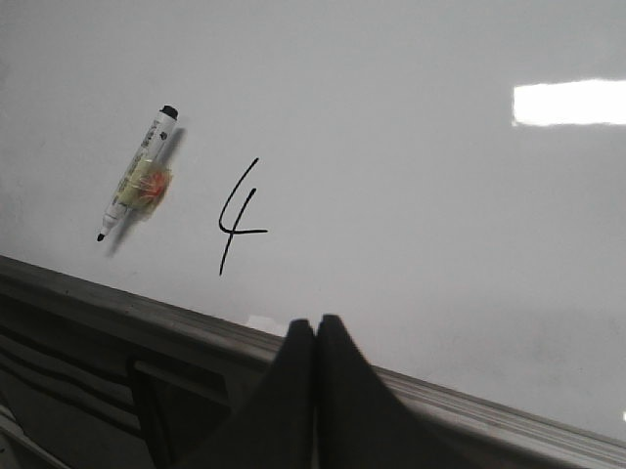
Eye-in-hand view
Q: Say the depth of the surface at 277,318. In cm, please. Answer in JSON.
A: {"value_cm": 33.1}
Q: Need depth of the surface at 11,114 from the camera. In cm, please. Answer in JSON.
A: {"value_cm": 60.2}
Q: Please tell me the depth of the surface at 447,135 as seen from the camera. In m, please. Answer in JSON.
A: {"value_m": 0.308}
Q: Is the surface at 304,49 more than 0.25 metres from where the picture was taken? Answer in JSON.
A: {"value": true}
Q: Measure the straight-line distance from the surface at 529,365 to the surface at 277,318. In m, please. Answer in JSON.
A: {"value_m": 0.160}
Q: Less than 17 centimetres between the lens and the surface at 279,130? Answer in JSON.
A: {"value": false}
